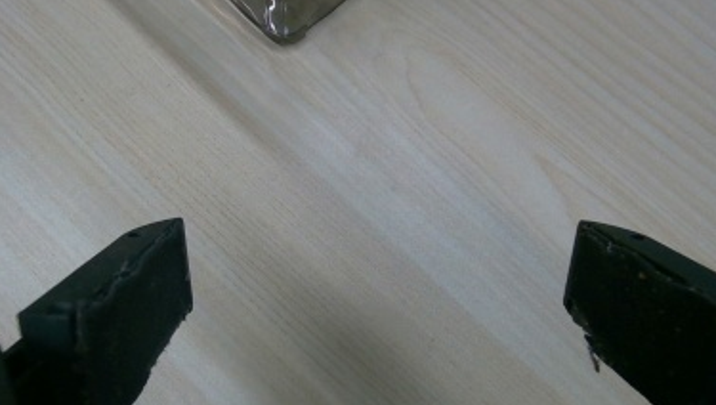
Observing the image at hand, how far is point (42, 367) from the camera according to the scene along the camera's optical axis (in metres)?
0.06

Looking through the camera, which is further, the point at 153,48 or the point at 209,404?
the point at 153,48

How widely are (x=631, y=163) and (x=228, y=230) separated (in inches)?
6.70

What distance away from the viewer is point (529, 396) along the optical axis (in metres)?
0.15

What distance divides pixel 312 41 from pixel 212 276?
0.10 metres

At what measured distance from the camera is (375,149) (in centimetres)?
16.5

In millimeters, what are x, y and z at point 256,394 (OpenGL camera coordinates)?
(-33, -63, -134)

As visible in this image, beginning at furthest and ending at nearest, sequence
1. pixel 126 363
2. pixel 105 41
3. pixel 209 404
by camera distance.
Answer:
1. pixel 105 41
2. pixel 209 404
3. pixel 126 363

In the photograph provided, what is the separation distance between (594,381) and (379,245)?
93 millimetres

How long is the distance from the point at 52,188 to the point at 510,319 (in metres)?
0.17

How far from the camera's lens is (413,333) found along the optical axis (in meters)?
0.15

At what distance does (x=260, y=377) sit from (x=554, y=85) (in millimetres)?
171

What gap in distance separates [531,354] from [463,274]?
0.123ft

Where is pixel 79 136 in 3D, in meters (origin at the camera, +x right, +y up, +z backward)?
(-0.103, 0.024, -0.148)

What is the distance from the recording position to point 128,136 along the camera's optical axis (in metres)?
0.15

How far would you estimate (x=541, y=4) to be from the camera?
200 millimetres

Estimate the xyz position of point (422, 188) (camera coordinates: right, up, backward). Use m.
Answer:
(0.025, 0.006, -0.164)

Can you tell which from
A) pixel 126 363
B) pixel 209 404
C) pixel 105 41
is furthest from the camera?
pixel 105 41

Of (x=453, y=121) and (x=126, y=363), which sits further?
(x=453, y=121)

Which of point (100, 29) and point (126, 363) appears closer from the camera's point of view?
point (126, 363)

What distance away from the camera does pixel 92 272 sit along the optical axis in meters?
0.07

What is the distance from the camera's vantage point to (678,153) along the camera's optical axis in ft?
0.62

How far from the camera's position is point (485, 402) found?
14.5cm
